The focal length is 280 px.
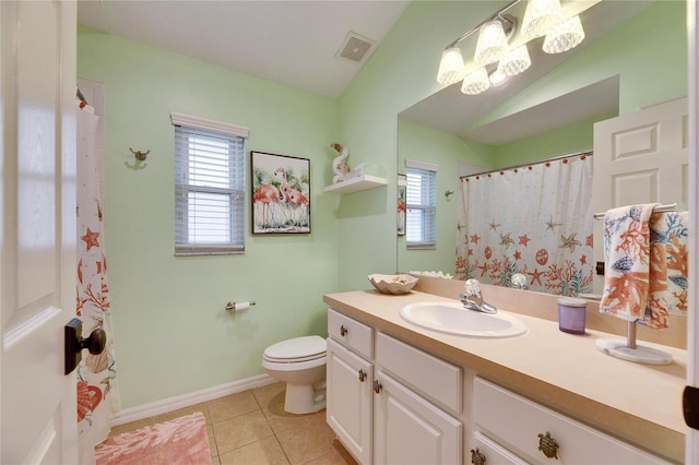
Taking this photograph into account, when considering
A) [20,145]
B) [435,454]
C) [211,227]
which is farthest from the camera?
[211,227]

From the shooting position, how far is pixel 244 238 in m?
2.20

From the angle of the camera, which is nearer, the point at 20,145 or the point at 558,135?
the point at 20,145

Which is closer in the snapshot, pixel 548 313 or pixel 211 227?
pixel 548 313

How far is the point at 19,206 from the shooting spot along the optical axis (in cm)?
42

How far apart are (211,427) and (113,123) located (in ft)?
6.71

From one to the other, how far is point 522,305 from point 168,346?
221cm

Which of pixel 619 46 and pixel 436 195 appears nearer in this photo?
pixel 619 46

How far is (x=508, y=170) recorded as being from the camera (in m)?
1.36

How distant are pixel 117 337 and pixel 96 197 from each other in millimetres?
919

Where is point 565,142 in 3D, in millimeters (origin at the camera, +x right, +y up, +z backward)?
(896, 374, -1154)

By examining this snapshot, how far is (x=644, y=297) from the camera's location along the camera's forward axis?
76 cm

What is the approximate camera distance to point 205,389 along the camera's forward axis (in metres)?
2.06

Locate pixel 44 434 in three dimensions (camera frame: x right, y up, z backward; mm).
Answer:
(-540, -358, -492)

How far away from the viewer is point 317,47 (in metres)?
2.06

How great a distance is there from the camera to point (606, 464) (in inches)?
23.1

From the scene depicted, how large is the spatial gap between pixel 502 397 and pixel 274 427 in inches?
61.8

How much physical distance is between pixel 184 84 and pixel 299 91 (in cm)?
90

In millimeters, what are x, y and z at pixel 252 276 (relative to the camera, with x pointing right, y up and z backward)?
(-776, -355, -2230)

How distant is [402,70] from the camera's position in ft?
6.31

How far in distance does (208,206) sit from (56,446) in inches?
68.6

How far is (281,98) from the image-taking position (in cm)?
236

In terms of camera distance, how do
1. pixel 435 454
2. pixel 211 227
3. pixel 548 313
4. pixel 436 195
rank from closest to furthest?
pixel 435 454
pixel 548 313
pixel 436 195
pixel 211 227
